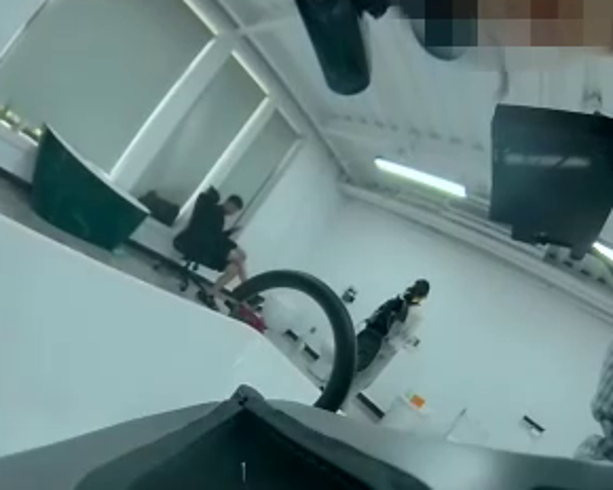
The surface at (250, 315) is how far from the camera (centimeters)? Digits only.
247.9
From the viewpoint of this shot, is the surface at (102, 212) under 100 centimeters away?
No
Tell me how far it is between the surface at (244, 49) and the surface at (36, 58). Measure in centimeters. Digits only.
238.2
